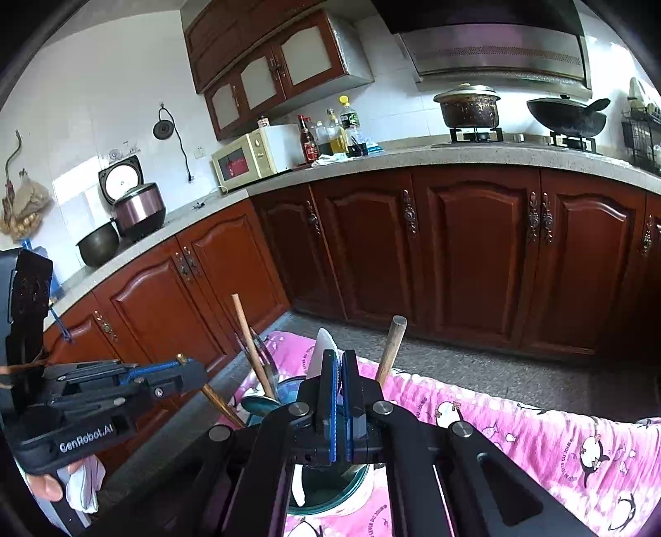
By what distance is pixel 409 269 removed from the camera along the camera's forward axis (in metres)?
0.905

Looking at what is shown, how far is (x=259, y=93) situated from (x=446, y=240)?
4.131 ft

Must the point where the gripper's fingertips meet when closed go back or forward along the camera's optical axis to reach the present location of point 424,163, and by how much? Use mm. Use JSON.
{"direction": "forward", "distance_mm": 508}

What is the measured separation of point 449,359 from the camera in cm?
98.3

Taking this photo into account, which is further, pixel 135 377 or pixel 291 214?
pixel 291 214

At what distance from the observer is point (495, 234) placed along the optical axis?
642 mm

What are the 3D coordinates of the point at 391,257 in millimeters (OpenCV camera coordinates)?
(217, -133, 920)

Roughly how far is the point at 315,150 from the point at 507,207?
924 mm

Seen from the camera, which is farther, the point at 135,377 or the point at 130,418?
the point at 135,377

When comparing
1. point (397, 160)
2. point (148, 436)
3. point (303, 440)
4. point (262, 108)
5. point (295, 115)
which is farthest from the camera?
point (295, 115)

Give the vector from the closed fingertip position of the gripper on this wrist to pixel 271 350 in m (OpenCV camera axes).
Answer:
(-0.110, 0.065, 0.307)

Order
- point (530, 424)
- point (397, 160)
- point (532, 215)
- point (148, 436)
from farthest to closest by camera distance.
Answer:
point (148, 436), point (397, 160), point (532, 215), point (530, 424)

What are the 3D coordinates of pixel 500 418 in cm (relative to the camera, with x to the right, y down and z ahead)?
(18.2, 13.5, 20.9)

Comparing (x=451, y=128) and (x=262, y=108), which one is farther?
(x=262, y=108)

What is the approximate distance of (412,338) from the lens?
1.149 m

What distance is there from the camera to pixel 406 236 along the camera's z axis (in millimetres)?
835

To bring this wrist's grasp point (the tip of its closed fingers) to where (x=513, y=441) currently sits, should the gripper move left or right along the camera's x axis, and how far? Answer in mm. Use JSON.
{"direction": "right", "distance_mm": 192}

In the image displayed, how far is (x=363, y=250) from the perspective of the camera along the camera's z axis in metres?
0.974

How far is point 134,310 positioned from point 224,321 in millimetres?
461

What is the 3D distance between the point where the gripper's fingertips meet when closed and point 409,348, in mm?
1055

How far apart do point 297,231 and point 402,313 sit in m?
0.582

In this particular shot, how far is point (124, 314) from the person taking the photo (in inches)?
29.44

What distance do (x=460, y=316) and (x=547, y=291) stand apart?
0.357 metres

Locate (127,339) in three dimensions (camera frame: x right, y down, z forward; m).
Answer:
(-0.826, 0.184, 0.765)

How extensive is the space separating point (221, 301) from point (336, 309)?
563mm

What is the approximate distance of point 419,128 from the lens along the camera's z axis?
3.376ft

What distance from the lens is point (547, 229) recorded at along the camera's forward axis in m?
0.521
